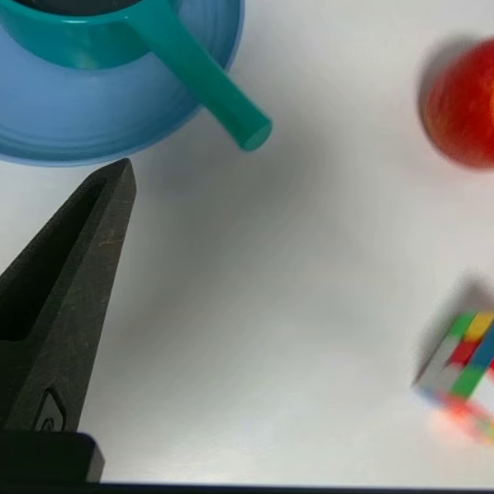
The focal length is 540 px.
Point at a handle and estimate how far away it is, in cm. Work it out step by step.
Pixel: (153, 20)
Endpoints: (139, 3), (261, 144)
Size in pixels = √((261 − 139)² + (144 − 3)²) = 186 px
Physical size ≈ 9.1 cm
Depth = focal length × physical size / size in pixels = 540 × 9.1 / 186 = 26.4 cm
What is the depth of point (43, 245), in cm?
9.1
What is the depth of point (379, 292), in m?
0.33
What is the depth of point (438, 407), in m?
0.32
